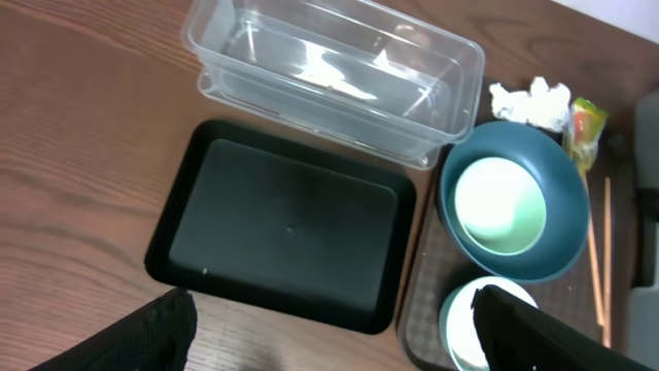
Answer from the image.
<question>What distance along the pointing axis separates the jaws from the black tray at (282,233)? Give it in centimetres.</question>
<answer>About 26.2 cm.</answer>
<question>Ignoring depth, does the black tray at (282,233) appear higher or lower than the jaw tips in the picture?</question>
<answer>Higher.</answer>
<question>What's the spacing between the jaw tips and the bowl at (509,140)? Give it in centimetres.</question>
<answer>About 44.2 cm.</answer>
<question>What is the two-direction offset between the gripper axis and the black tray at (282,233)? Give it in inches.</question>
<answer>Left: 2.3 in / down: 6.1 in.</answer>
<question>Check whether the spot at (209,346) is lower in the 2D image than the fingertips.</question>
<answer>Yes.</answer>
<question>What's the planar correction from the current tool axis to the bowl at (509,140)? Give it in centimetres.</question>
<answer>Right: 24.1 cm / down: 7.2 cm.</answer>
